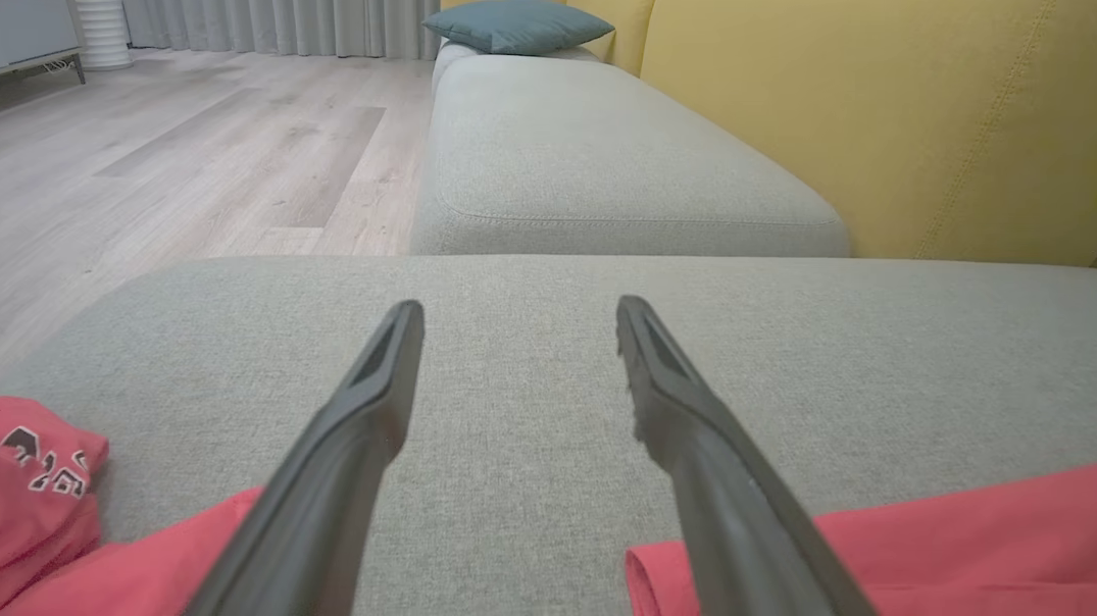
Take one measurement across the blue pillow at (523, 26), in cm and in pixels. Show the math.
True size ~ 64.5 cm
Opposite edges: (425, 26), (612, 26)
Apparent size = 612 - 425 = 187 px
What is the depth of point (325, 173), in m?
1.522
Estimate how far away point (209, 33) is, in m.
3.221
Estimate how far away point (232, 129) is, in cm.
184.9
